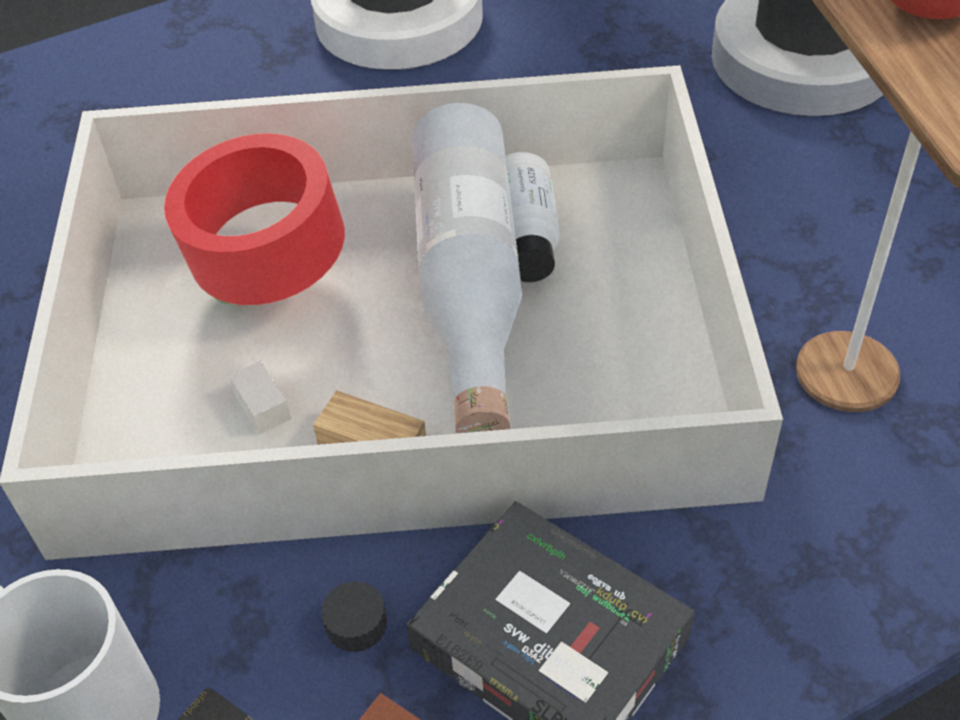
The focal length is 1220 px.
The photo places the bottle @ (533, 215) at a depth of 77.6 cm.
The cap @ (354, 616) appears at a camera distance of 62.8 cm.
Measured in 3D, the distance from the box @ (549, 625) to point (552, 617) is 0.5 cm.
